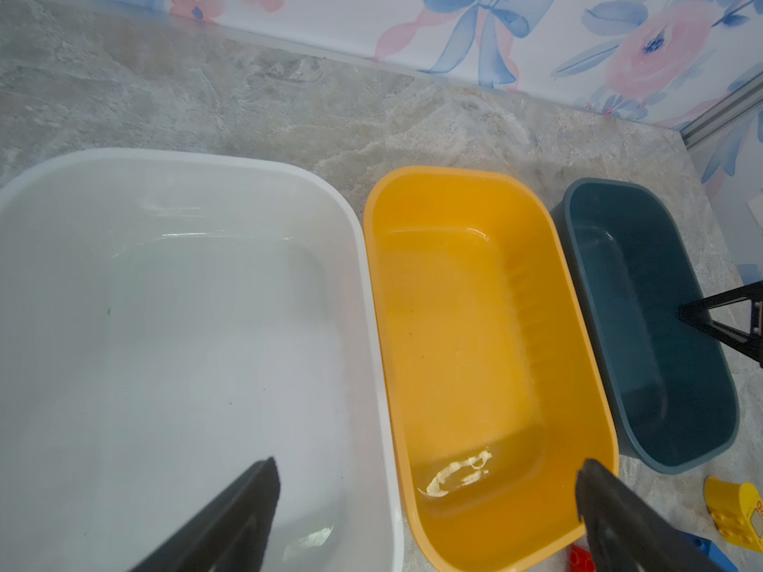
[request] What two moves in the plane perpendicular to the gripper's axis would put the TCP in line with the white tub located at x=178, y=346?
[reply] Left 15.3 cm and down 3.0 cm.
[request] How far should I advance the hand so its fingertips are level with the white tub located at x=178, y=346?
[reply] Roughly 10.5 cm.
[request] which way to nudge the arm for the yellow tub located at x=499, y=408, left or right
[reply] Right.
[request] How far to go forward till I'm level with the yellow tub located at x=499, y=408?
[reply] Roughly 14.1 cm.
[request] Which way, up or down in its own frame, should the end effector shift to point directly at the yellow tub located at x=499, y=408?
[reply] Down.
